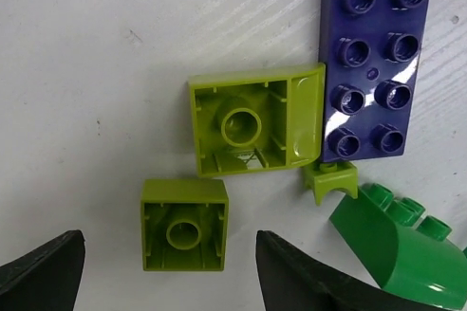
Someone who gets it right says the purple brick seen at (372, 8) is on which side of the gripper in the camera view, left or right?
right
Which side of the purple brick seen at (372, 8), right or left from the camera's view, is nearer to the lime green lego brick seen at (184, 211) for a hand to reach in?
left
